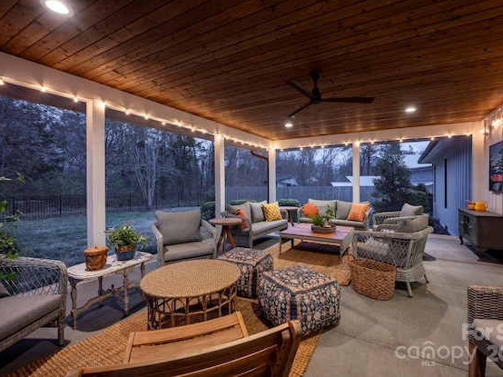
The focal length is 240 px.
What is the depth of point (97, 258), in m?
2.31
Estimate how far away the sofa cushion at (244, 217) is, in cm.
480.3
